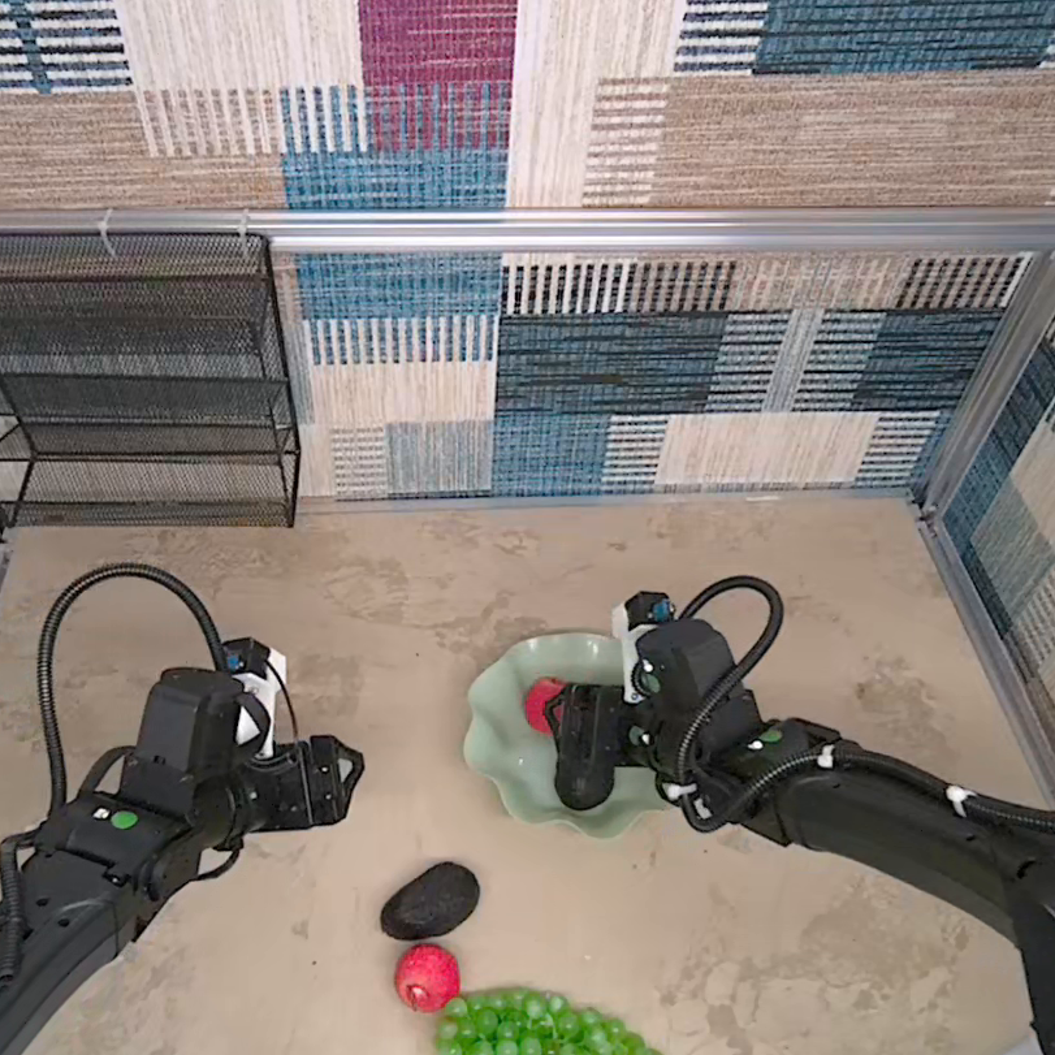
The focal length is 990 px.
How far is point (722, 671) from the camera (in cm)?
70.5
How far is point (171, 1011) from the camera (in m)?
0.857
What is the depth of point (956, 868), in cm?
53.2
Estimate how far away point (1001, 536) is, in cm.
114.9
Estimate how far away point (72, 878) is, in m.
0.553
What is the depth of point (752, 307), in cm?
107.5
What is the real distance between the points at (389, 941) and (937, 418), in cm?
89.1
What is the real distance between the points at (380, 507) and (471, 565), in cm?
16.6
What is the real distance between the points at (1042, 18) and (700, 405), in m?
0.472
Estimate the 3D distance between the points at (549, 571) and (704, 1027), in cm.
52.1
